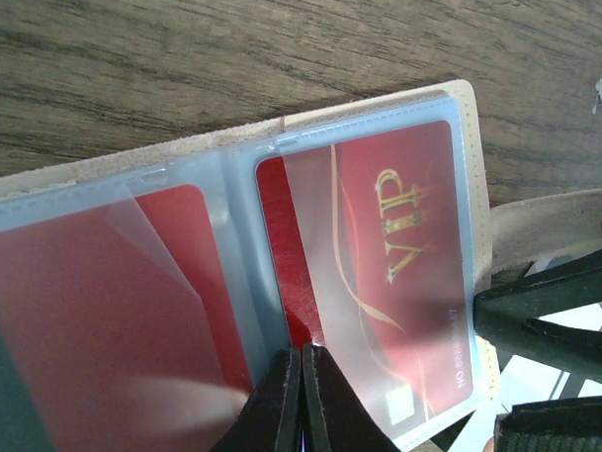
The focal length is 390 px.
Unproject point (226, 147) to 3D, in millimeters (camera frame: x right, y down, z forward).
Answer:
(-15, -16, 80)

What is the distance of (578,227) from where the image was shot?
12.7cm

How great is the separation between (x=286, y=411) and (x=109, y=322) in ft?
0.117

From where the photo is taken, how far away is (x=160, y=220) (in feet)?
0.235

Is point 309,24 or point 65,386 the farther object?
point 309,24

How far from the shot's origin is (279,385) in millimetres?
71

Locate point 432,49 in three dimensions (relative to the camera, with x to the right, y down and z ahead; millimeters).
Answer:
(36, -48, 105)

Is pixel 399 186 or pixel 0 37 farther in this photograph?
pixel 399 186

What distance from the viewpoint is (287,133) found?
0.085 m

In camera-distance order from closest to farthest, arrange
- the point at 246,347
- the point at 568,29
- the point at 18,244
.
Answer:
the point at 18,244 < the point at 246,347 < the point at 568,29

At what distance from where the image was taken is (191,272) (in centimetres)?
7.6

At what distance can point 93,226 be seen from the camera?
0.067 m

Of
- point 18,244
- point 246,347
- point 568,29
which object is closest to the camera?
point 18,244

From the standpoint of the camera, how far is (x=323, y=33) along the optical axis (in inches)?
3.56

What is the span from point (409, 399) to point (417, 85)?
0.088m

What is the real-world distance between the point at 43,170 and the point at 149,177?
1.9 centimetres

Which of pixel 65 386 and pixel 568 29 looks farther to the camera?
pixel 568 29

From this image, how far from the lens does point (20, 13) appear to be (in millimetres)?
66

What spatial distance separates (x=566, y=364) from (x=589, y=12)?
0.382 feet

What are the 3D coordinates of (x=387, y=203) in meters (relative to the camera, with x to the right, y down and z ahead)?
(0.021, -0.006, 0.097)

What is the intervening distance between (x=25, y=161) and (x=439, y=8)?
105mm

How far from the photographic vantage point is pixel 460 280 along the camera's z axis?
0.113 meters
